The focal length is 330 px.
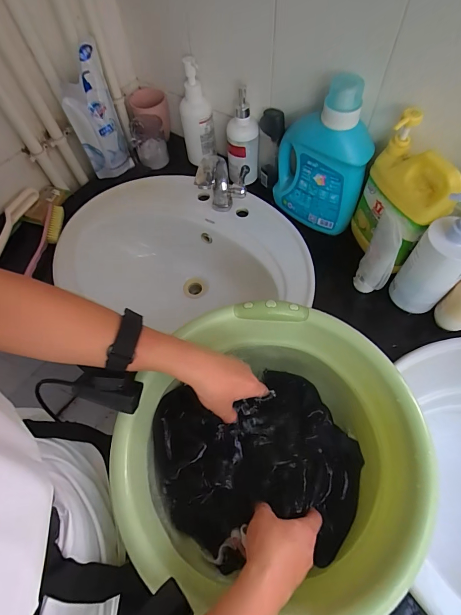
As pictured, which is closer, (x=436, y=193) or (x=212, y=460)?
(x=212, y=460)

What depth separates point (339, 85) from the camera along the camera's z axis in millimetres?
520

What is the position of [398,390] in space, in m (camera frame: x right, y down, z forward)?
(0.202, 0.100, 0.399)

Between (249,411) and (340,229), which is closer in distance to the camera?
(249,411)

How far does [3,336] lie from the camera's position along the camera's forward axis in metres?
0.312

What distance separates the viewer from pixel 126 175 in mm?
845

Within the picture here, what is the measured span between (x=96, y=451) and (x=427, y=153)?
0.640 metres

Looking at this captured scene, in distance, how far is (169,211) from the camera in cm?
75.3

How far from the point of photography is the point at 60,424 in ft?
1.481

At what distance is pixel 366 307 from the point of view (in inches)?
25.13

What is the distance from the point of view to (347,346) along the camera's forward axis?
1.457 ft

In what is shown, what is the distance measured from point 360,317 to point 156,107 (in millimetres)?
720

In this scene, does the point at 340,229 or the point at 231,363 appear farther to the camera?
the point at 340,229

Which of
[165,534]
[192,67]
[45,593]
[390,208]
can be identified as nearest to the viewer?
[45,593]

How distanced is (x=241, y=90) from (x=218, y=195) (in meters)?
0.196

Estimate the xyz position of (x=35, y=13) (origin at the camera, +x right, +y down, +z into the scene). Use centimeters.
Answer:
(-34.0, -51.2, 58.0)

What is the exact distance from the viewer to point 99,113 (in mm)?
711

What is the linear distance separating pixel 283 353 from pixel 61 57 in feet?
2.309

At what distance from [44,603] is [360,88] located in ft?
2.368

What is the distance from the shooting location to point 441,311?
0.559 metres

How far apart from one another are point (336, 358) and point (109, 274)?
1.855 ft

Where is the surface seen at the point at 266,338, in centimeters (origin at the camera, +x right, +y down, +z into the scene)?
(5.4, 4.6, 49.9)

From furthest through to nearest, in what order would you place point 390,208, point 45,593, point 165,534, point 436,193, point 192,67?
point 192,67
point 390,208
point 436,193
point 165,534
point 45,593
